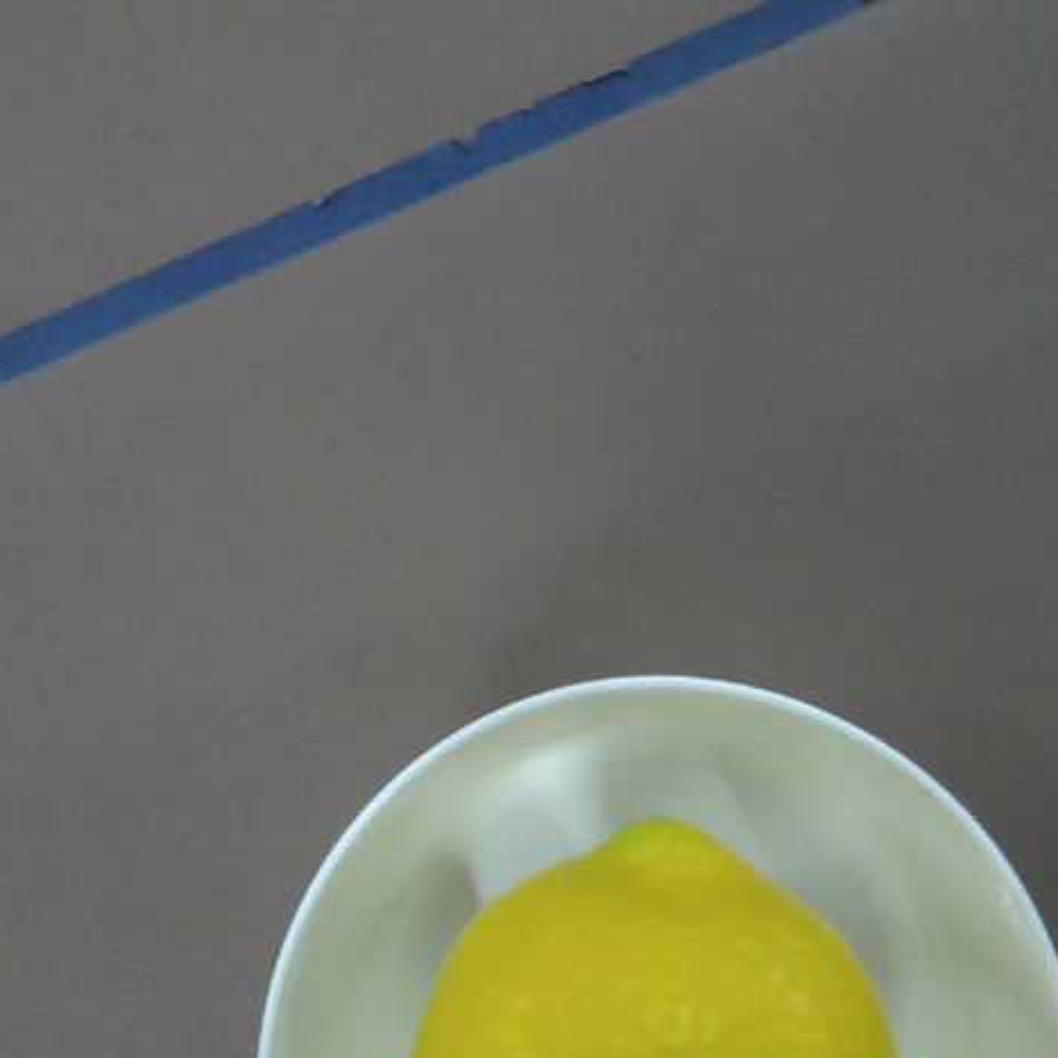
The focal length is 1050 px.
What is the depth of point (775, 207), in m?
0.205
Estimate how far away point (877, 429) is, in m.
0.200
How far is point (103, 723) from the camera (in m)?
0.205
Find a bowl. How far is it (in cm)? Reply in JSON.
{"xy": [372, 862], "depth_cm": 17.7}
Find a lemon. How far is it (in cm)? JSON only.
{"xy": [653, 977], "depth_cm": 13.7}
